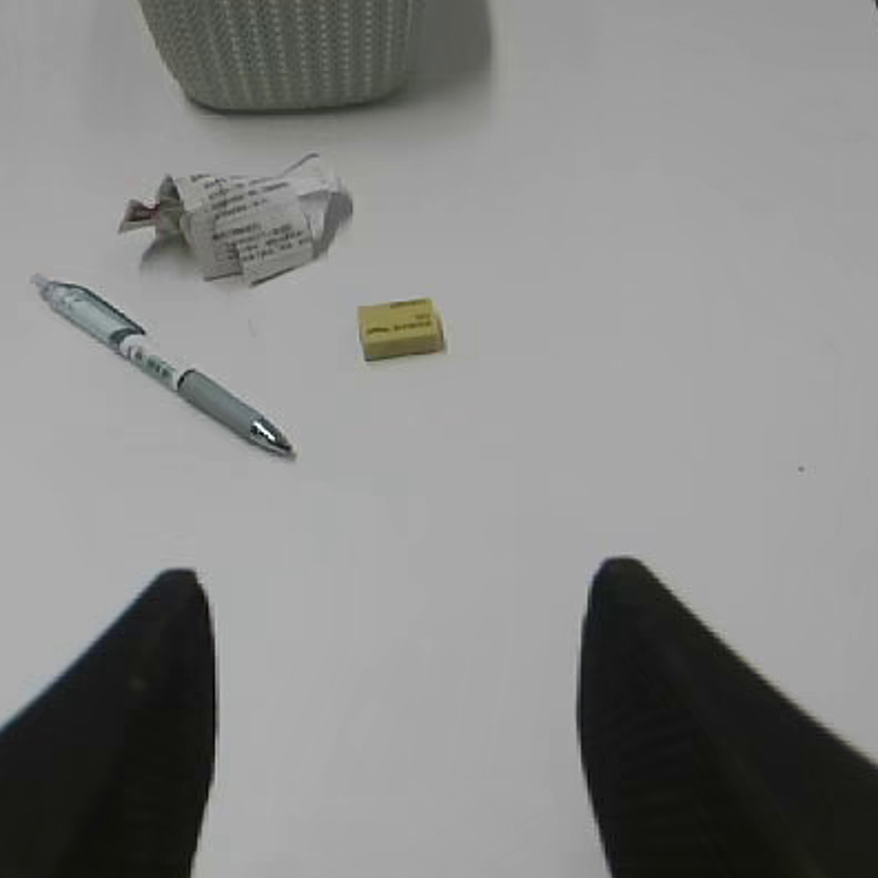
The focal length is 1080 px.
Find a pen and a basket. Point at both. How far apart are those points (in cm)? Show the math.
Pen: pixel (94, 315), depth ~ 45.1 cm
Basket: pixel (262, 18), depth ~ 48.7 cm
Gap across the image ~ 15.1 cm
Depth gap = 48.7 - 45.1 = 3.6 cm
Distance = sqrt(gap across the image**2 + depth gap**2) = sqrt(15.1**2 + 3.6**2) = 15.5 cm
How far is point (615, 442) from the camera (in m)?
0.415
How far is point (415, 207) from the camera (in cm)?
49.9
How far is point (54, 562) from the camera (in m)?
0.388
